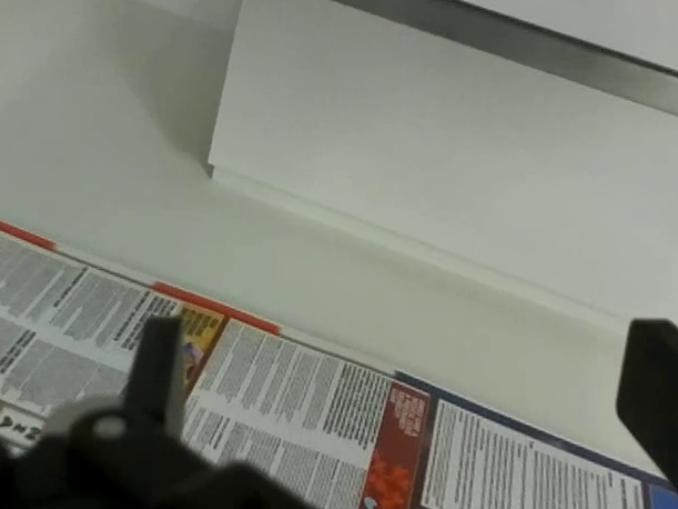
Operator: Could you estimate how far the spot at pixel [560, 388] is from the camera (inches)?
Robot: 22.9
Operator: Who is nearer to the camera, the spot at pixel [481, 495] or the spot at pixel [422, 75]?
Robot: spot at pixel [481, 495]
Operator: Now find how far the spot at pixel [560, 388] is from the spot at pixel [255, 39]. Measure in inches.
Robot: 12.8
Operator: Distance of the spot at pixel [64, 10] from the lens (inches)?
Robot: 33.6
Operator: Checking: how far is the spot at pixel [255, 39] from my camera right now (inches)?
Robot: 23.0
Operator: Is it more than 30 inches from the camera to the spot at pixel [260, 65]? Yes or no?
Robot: no
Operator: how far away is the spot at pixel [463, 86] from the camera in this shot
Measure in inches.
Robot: 22.3
